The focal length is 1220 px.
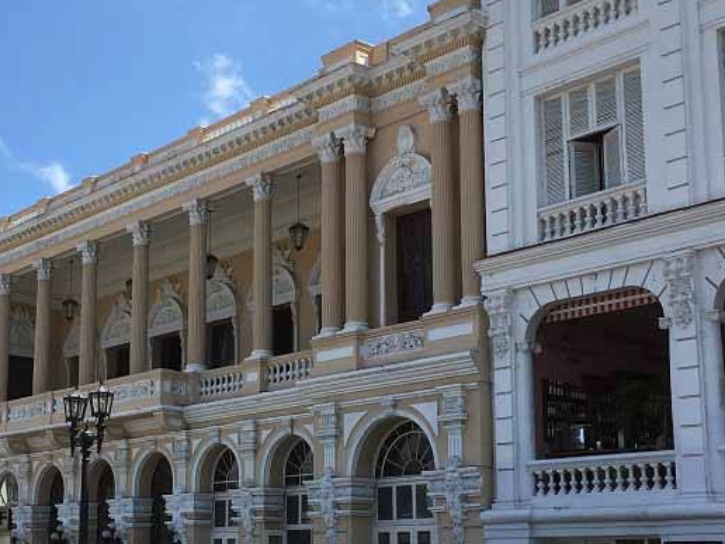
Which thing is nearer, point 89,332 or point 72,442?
point 72,442

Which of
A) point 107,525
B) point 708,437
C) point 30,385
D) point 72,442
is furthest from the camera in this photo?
point 30,385

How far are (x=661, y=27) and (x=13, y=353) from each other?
24838mm

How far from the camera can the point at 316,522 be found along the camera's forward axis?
24.3 metres

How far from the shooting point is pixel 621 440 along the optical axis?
21.7 meters

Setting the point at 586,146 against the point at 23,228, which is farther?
the point at 23,228

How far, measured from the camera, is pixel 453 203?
2391 centimetres

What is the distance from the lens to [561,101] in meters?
21.9

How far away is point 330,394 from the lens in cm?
2462

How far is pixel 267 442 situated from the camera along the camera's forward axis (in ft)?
87.0

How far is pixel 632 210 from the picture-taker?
20.3m

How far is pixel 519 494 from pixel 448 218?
575 centimetres

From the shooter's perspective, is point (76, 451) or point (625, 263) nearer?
point (625, 263)

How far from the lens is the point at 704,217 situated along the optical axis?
746 inches

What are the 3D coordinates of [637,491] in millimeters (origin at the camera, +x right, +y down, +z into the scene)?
(4275, 3426, 19163)

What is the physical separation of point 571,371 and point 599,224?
315 cm

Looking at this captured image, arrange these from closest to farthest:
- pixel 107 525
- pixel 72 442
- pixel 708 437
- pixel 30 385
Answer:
1. pixel 708 437
2. pixel 72 442
3. pixel 107 525
4. pixel 30 385

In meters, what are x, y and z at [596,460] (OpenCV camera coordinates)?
(3.75, 3.03, 19.71)

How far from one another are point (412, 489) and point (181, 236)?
43.4ft

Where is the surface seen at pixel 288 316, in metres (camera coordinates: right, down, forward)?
(-1.94, 1.18, 31.95)

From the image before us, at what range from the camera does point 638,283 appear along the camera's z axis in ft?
64.9

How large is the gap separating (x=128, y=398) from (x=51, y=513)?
5.53m

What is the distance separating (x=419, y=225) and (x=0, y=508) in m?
16.7
